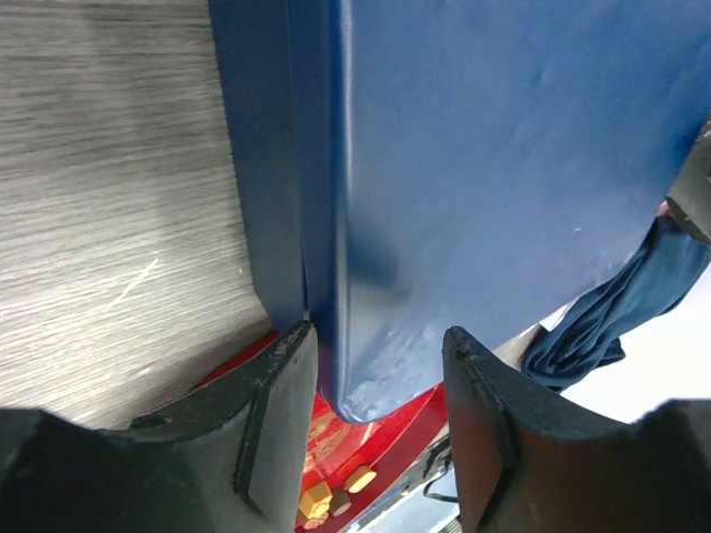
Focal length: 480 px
> Please identify which of pixel (187,285) and pixel (468,510) is nearest the camera.
Pixel (468,510)
> camera distance: pixel (486,390) less than pixel (373,267)? Reply YES or NO.
YES
> How much further away from here is pixel (304,494) than pixel (397,40), in centimeters? Round it.
29 cm
> How far into the scene is pixel (390,508), counting from the camera, in centimeters? Round it.
62 cm
> How far is pixel (468,510) away from pixel (304,494), in centimeters? Round it.
33 cm
> How much is the distance from pixel (187,285) to pixel (390,508), in centimeters? Round it.
54 cm
